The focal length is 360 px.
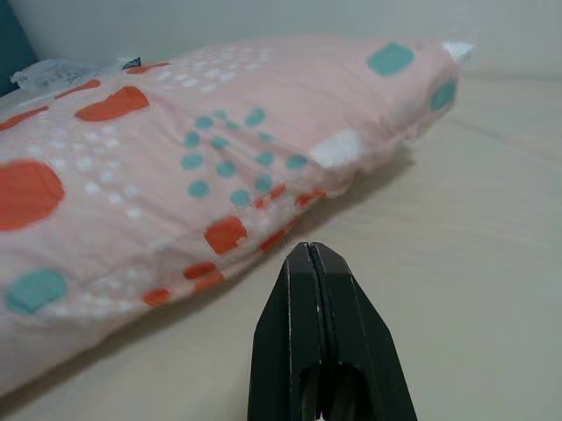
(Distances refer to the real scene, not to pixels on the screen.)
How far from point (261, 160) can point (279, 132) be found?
0.093 ft

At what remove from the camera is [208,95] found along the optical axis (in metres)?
0.30

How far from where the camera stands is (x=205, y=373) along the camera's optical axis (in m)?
0.27

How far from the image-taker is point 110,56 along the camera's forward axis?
0.98 meters

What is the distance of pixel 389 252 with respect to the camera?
13.90 inches

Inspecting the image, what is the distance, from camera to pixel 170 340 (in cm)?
28.7

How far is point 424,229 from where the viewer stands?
1.237 ft

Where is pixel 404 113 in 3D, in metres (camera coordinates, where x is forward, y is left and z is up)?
(0.339, -0.117, 0.089)

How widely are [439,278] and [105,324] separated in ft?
0.92

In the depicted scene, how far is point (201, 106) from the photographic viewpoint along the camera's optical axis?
29.0 centimetres

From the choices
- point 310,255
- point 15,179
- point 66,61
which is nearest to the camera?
point 310,255

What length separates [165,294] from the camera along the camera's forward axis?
0.906 feet

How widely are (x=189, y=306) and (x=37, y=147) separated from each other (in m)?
0.17

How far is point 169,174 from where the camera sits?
0.27 meters

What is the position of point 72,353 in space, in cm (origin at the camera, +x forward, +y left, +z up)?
(25.8, 15.1, -10.6)

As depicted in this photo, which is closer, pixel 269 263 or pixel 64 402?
pixel 64 402

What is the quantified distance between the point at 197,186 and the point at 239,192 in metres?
0.03

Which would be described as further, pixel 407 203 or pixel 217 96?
pixel 407 203

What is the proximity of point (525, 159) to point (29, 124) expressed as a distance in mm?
561

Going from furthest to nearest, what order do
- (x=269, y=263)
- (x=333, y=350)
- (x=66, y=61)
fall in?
(x=66, y=61) → (x=269, y=263) → (x=333, y=350)

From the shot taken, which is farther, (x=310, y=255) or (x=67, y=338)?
(x=67, y=338)

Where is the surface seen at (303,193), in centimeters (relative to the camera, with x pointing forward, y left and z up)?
(30.7, -1.9, 1.1)

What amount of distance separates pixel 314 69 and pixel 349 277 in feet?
0.92
